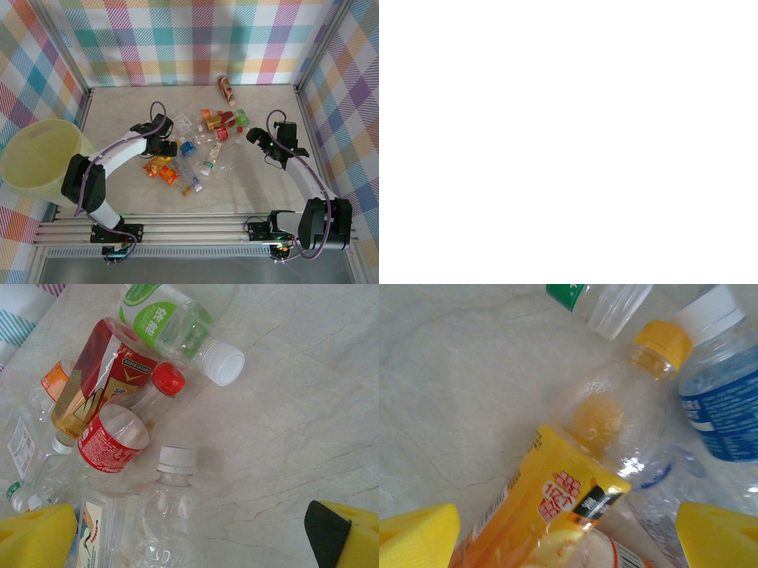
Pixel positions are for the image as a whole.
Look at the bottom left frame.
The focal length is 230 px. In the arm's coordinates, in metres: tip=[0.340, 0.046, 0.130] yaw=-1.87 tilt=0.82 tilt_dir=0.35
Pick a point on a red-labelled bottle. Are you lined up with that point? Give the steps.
Red-labelled bottle: pixel (112, 439)
Going straight down, the gripper lands at: (269, 488)
Error right in the picture ≈ -0.130 m
Error up in the picture ≈ 0.045 m
Picture right, in the arm's axes = (cos(yaw), sin(yaw)) = (cos(-1.87), sin(-1.87)) = (-0.295, -0.956)
Picture up, in the arm's axes = (-sin(yaw), cos(yaw)) = (0.956, -0.295)
Move = error right · picture right + error up · picture up = -0.130 · (-0.295, -0.956) + 0.045 · (0.956, -0.295) = (0.081, 0.111) m
Goal = tip + move = (0.340, 0.046) + (0.081, 0.111) = (0.421, 0.157) m
Length of the move = √(0.081² + 0.111²) = 0.137 m
Lined up (within 0.02 m)? 0.137 ≥ 0.02, so no
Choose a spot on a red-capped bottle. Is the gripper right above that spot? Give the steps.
Red-capped bottle: pixel (167, 380)
Going straight down, the gripper lands at: (269, 488)
Error right in the picture ≈ -0.072 m
Error up in the picture ≈ 0.096 m
Picture right, in the arm's axes = (cos(yaw), sin(yaw)) = (cos(-1.87), sin(-1.87)) = (-0.295, -0.956)
Picture up, in the arm's axes = (-sin(yaw), cos(yaw)) = (0.956, -0.295)
Move = error right · picture right + error up · picture up = -0.072 · (-0.295, -0.956) + 0.096 · (0.956, -0.295) = (0.113, 0.041) m
Goal = tip + move = (0.340, 0.046) + (0.113, 0.041) = (0.453, 0.087) m
Length of the move = √(0.113² + 0.041²) = 0.120 m
Lined up (within 0.02 m)? 0.120 ≥ 0.02, so no
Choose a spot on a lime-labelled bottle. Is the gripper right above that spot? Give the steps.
Lime-labelled bottle: pixel (172, 325)
Going straight down, the gripper lands at: (269, 488)
Error right in the picture ≈ -0.057 m
Error up in the picture ≈ 0.136 m
Picture right, in the arm's axes = (cos(yaw), sin(yaw)) = (cos(-1.87), sin(-1.87)) = (-0.295, -0.956)
Picture up, in the arm's axes = (-sin(yaw), cos(yaw)) = (0.956, -0.295)
Move = error right · picture right + error up · picture up = -0.057 · (-0.295, -0.956) + 0.136 · (0.956, -0.295) = (0.147, 0.014) m
Goal = tip + move = (0.340, 0.046) + (0.147, 0.014) = (0.487, 0.060) m
Length of the move = √(0.147² + 0.014²) = 0.148 m
Lined up (within 0.02 m)? 0.148 ≥ 0.02, so no
